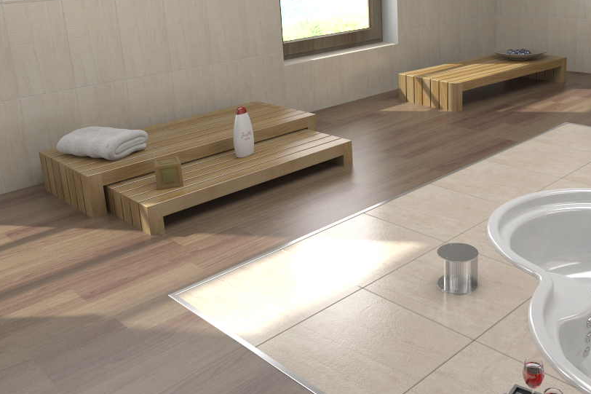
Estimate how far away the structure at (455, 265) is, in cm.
237.9
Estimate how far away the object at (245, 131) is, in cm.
351.6
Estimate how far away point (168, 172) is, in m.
3.078
